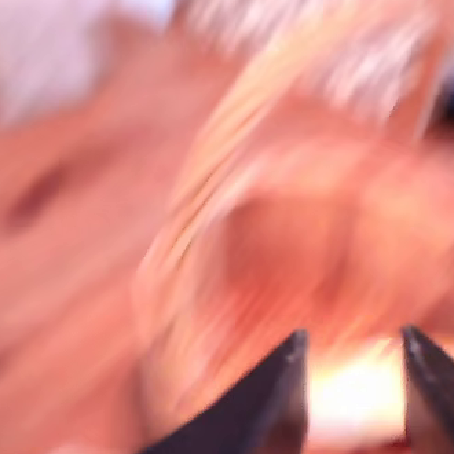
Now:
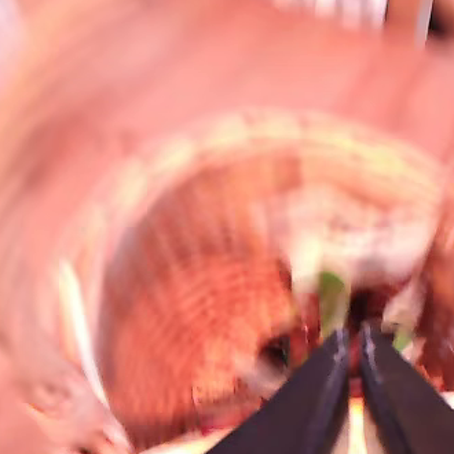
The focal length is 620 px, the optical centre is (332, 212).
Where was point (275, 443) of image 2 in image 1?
on the gripper
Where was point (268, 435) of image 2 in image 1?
on the gripper
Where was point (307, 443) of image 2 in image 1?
on the gripper
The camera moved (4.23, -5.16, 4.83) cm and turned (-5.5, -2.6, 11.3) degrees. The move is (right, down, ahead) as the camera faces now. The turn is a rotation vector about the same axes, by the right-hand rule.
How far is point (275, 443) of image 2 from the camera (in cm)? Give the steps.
Same point in image 1: it moves with the camera, so can't triangulate
Depth by eye: about 8.5 cm
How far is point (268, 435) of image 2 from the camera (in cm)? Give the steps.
Same point in image 1: it moves with the camera, so can't triangulate
Depth by eye: about 8.8 cm
